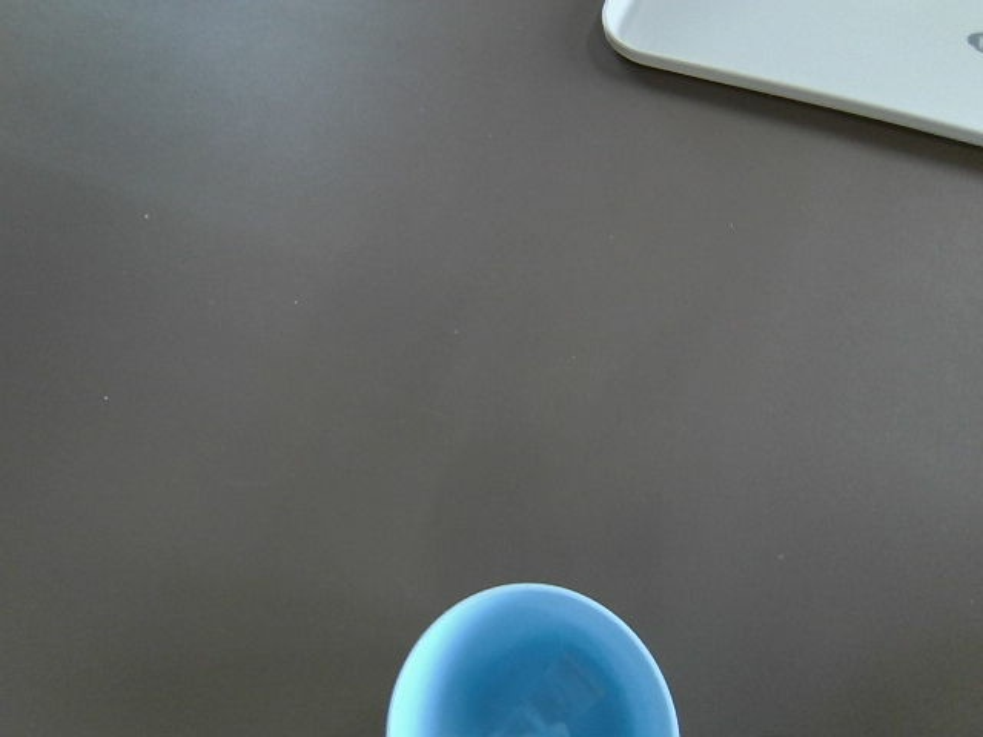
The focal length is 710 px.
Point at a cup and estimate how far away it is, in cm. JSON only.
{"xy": [472, 691], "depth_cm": 23.3}
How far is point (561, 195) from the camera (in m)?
0.36
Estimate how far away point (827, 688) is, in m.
0.25
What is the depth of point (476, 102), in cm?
39.8
